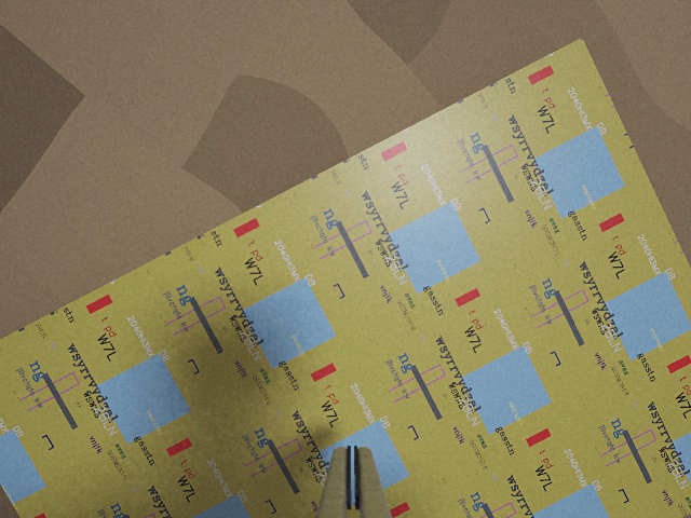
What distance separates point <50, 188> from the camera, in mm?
154 millimetres

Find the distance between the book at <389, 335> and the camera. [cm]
14.0 centimetres

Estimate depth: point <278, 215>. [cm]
13.7 centimetres

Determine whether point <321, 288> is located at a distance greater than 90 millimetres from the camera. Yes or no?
yes

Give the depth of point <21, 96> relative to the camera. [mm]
152 millimetres

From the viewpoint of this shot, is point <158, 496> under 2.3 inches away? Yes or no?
no

